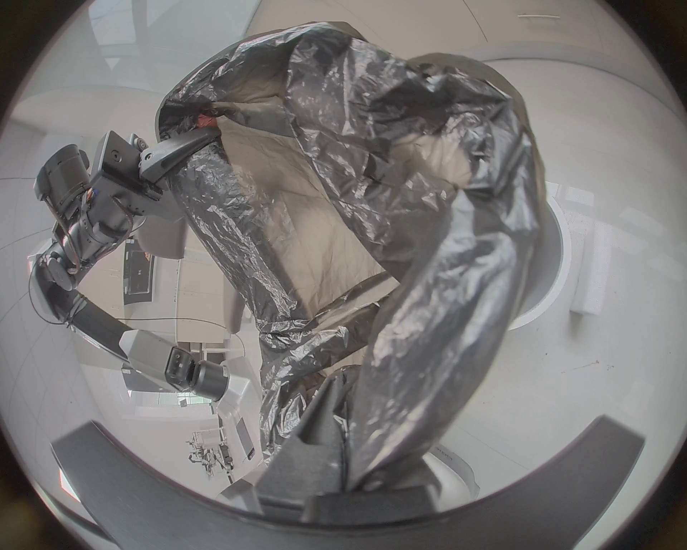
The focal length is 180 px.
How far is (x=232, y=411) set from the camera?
298 millimetres

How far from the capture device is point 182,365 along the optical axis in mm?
270

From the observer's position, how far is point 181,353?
0.28 m

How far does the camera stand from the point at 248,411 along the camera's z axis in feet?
0.96

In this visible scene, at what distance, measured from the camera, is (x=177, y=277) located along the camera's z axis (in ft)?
6.04
